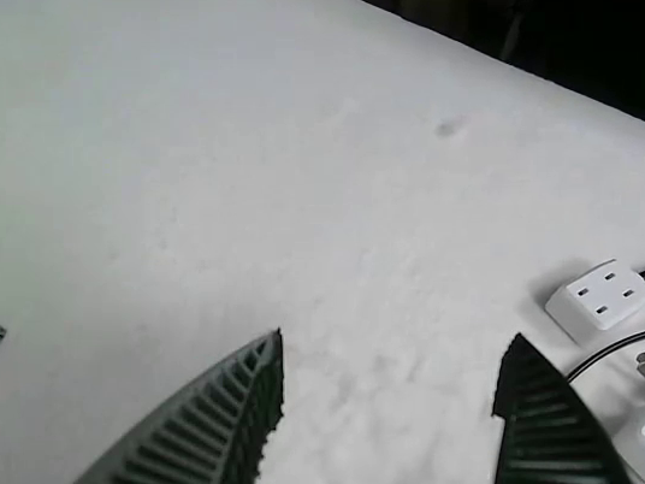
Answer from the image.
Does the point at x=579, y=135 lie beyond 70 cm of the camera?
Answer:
no
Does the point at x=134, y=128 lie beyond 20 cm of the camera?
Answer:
yes
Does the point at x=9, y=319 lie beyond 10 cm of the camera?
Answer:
yes
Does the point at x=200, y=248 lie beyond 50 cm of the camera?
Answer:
no
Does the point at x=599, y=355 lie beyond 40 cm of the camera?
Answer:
no
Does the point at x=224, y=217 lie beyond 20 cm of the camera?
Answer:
yes
